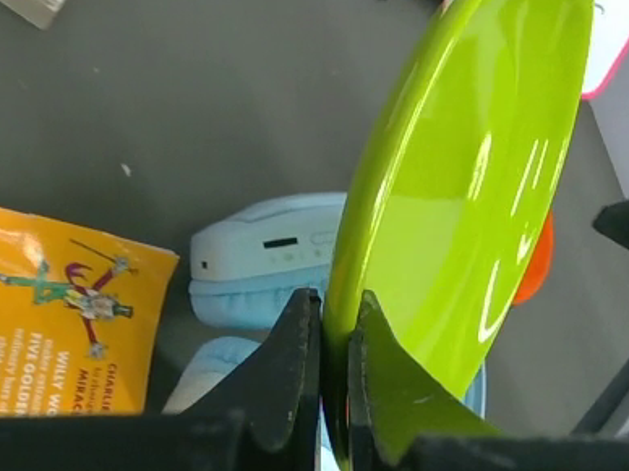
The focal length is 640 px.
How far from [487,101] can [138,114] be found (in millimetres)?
195

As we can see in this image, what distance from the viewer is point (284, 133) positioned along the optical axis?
381 mm

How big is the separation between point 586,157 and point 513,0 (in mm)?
511

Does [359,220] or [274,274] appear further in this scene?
[274,274]

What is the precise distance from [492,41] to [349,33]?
277 millimetres

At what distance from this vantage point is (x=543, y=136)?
212mm

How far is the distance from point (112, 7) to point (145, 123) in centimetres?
6.3

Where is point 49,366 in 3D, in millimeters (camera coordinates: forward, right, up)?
(257, -107, -53)

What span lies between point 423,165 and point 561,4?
0.062 m

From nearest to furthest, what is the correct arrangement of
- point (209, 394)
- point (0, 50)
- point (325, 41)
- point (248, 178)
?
point (209, 394) → point (0, 50) → point (248, 178) → point (325, 41)

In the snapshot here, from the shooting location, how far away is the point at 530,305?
510mm

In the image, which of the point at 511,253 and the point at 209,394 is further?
the point at 511,253

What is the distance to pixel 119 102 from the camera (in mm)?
317

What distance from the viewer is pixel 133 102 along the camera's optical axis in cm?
32.2

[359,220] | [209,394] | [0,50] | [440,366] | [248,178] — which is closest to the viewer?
[209,394]

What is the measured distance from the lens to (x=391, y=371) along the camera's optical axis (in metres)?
0.094

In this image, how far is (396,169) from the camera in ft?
0.358

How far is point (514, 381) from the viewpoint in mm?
475

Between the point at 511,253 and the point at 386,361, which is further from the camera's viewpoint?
the point at 511,253

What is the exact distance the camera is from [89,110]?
0.306m

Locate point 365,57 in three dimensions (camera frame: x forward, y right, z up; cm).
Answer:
(44.1, 3.6, 12.5)

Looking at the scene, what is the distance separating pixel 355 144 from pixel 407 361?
0.330 metres

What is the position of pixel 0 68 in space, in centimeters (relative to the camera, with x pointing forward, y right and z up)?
(28.3, -14.0, 7.5)
